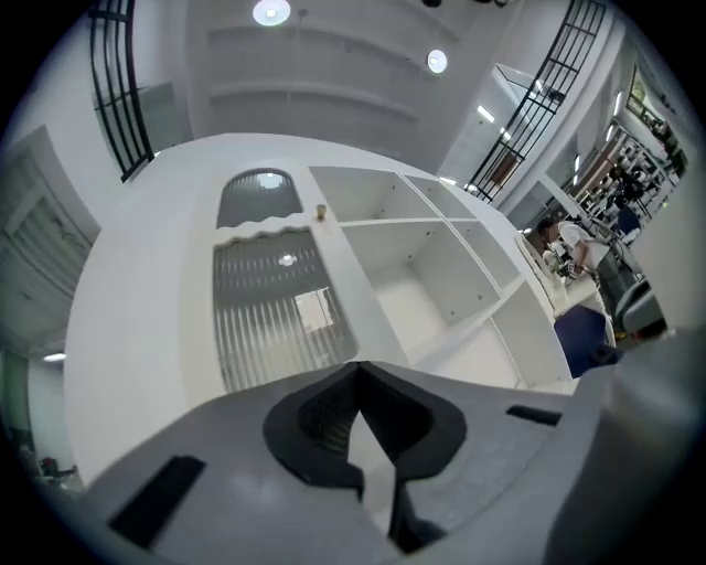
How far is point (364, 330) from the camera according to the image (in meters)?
0.230

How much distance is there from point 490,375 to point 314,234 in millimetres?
808

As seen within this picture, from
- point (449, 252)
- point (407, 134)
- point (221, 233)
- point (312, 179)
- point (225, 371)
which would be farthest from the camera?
point (407, 134)

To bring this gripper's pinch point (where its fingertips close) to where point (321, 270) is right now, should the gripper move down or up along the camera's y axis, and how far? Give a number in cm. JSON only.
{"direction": "up", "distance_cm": 6.9}

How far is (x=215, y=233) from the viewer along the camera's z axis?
0.252 m

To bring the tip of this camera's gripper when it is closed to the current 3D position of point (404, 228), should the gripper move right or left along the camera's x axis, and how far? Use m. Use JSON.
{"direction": "right", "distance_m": 0.137}

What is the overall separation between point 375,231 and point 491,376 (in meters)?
0.724

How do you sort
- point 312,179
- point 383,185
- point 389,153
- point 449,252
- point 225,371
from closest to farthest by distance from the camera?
point 225,371 < point 312,179 < point 449,252 < point 383,185 < point 389,153

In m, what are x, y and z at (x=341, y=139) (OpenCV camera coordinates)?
(-0.380, -4.002, 3.877)

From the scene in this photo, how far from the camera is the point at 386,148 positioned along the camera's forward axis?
4460 mm

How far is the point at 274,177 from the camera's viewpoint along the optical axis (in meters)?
0.379

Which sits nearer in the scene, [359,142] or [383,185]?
[383,185]

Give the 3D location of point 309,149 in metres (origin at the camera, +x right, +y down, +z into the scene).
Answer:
(-0.401, -1.162, 1.222)

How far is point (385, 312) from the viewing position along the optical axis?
54.6cm

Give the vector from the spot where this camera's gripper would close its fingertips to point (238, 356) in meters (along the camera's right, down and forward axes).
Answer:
(-0.157, 0.045, 0.068)

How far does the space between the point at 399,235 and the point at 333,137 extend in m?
5.101

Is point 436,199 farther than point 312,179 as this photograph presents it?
Yes

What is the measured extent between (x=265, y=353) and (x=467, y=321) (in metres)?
0.469

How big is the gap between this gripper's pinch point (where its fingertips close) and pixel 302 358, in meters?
0.126

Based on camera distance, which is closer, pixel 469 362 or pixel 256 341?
pixel 256 341

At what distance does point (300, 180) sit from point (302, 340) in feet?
1.281

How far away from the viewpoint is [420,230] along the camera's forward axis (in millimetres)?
504

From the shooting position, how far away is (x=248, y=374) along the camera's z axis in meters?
0.171

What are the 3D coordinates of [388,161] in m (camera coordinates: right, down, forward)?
(0.347, -1.217, 1.471)

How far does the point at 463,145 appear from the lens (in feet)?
11.453

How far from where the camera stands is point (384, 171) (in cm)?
61.1

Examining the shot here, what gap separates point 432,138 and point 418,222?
18.451ft
